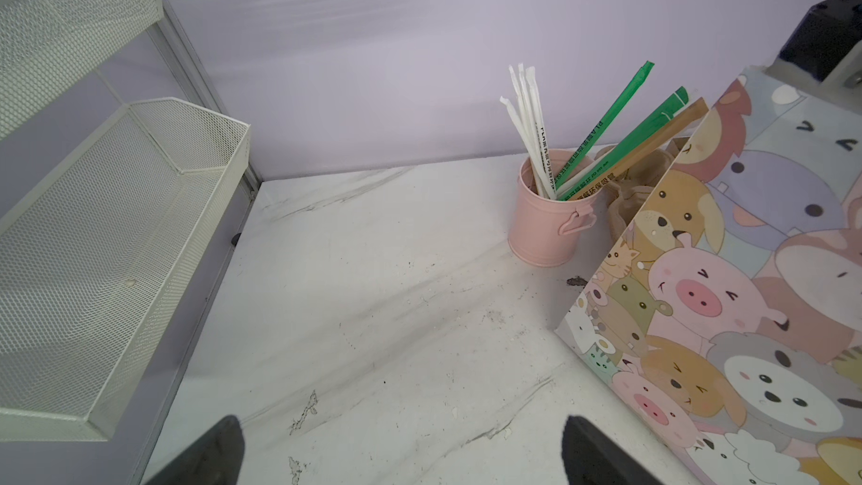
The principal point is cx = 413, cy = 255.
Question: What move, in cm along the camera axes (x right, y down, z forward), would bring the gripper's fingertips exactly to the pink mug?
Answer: (17.4, -8.3, 29.3)

